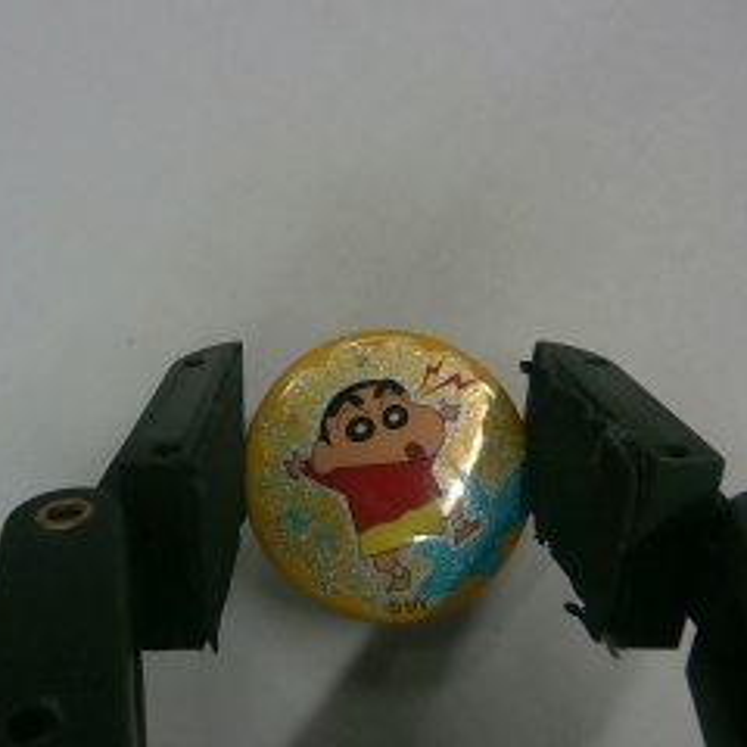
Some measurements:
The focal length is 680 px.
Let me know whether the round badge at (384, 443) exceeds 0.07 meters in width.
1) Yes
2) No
2
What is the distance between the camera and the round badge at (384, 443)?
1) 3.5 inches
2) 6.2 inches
1
